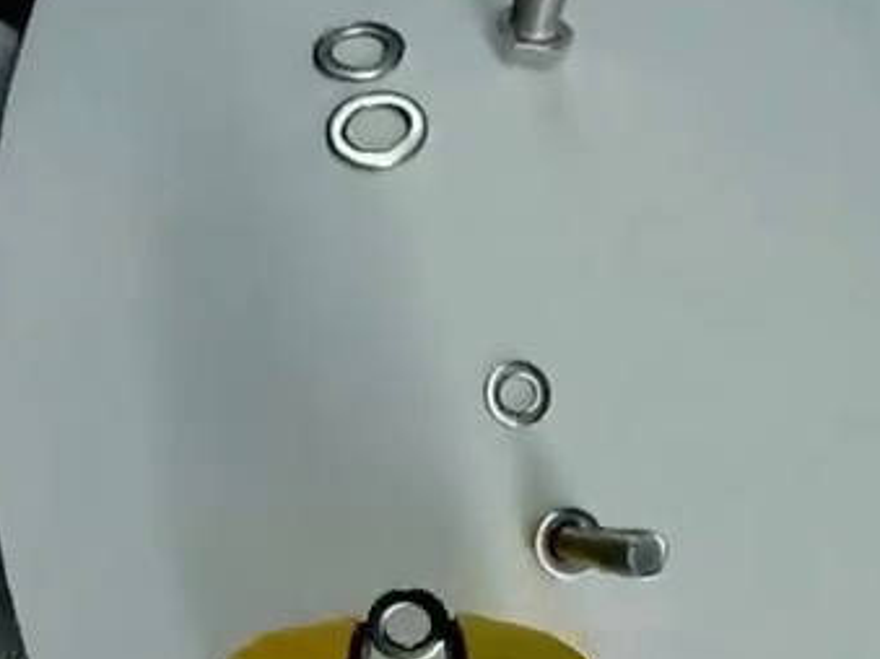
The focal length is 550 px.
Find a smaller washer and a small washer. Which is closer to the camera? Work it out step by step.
Smaller washer: pixel (510, 374), depth ≈ 16.2 cm
Small washer: pixel (388, 37), depth ≈ 19.5 cm
Depths: 16.2 < 19.5
Closer to the camera: smaller washer
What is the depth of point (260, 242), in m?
0.175
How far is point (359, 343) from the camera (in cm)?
16.5
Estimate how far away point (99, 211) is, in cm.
18.1
